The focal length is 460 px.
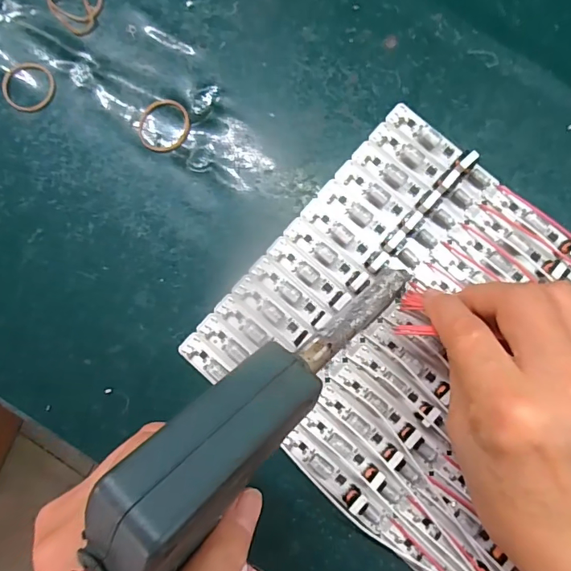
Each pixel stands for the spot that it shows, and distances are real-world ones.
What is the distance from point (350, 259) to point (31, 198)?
0.193 m

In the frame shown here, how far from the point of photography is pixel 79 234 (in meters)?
0.271

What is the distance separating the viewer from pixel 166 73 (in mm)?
280

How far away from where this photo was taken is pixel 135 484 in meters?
0.125

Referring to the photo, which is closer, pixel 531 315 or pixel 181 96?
pixel 531 315

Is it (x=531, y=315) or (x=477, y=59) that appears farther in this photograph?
(x=477, y=59)

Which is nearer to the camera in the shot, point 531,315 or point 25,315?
point 531,315

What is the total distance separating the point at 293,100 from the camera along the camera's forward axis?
276mm

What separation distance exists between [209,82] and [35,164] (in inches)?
4.59

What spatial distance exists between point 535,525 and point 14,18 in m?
0.393

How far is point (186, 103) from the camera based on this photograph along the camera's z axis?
27.7 cm

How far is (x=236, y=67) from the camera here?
279 millimetres

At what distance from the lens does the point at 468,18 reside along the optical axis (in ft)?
0.912

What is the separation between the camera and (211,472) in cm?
13.1

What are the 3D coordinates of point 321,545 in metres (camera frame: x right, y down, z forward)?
(0.020, 0.143, 0.250)

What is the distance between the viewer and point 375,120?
0.903 ft

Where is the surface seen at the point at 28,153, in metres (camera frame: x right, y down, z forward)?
(-0.157, -0.081, 0.277)

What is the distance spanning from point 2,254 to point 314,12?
0.776 feet

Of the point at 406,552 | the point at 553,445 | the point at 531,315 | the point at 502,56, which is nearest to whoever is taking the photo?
the point at 553,445

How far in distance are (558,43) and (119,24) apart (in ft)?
0.858

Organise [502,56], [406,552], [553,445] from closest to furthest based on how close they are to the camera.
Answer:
[553,445] → [406,552] → [502,56]

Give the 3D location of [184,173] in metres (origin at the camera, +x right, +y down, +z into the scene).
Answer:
(-0.060, -0.067, 0.275)

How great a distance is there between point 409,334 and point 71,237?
0.205m
